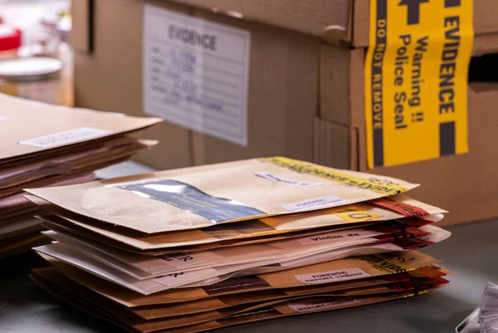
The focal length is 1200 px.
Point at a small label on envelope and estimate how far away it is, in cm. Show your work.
Pixel: (65, 137)
Edge pixels: (19, 144), (109, 131)
Size in the image = sqrt((109 - 19)^2 + (144 - 131)^2) = 91 px
True size ≈ 7.4 cm
Depth = focal length * true size / size in the image = 1200 * 7.4 / 91 = 97.6 cm
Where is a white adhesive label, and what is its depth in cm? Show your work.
Pixel: (197, 73)
Edge pixels: (150, 5), (243, 144)
Size in the image = sqrt((243 - 150)^2 + (144 - 5)^2) = 167 px
True size ≈ 16.3 cm
Depth = focal length * true size / size in the image = 1200 * 16.3 / 167 = 117.1 cm
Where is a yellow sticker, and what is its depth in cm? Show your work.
Pixel: (336, 175)
Edge pixels: (258, 159), (406, 190)
Size in the image = sqrt((406 - 258)^2 + (190 - 159)^2) = 151 px
True size ≈ 11.9 cm
Depth = focal length * true size / size in the image = 1200 * 11.9 / 151 = 94.6 cm
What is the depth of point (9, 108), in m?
1.070
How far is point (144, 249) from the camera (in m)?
0.814
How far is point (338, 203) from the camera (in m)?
0.886
